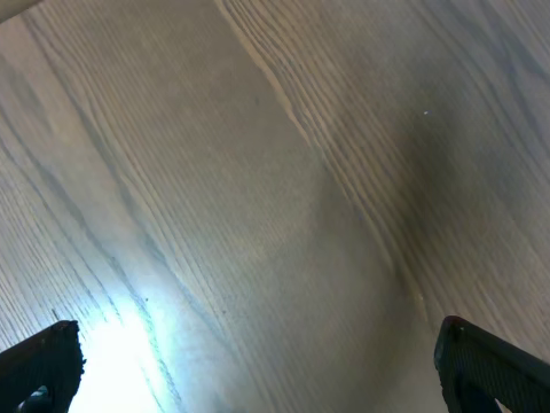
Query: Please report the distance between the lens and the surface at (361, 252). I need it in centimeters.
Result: Roughly 39.5 centimeters from the viewpoint.
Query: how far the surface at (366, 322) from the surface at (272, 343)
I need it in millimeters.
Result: Around 99 millimeters, point to point.
